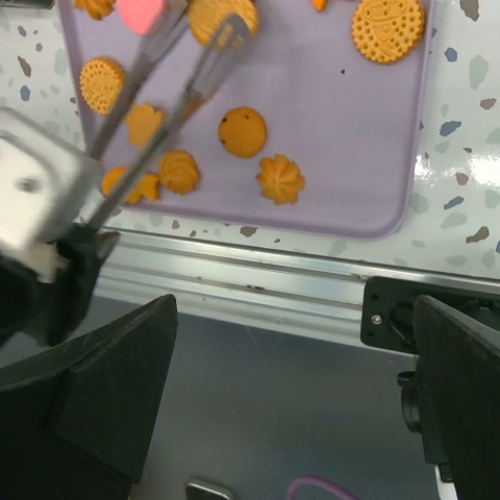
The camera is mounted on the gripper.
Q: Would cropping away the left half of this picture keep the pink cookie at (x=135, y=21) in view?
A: no
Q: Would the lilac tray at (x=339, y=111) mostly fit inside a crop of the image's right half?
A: yes
